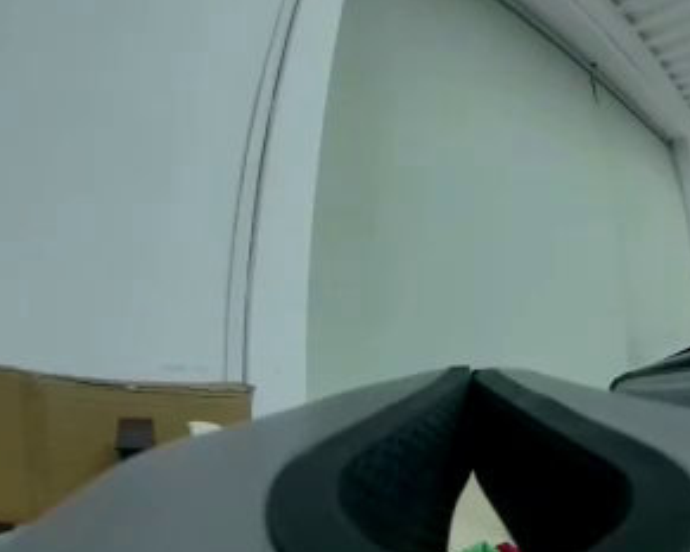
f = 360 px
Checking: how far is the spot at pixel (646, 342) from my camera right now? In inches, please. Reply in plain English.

The camera sees the spot at pixel (646, 342) at a depth of 66.8 in.

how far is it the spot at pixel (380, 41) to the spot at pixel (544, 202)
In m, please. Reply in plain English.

Straight-line distance, the spot at pixel (380, 41) to the spot at pixel (544, 202): 0.946 m.

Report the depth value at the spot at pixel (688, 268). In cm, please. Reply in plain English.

Along the camera's viewing axis, the spot at pixel (688, 268) is 232.7 cm out.

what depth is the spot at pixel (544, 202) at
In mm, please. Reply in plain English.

The spot at pixel (544, 202) has a depth from the camera of 1330 mm.

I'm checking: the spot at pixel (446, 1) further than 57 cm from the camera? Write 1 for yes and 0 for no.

1

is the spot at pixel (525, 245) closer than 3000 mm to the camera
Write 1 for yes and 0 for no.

1

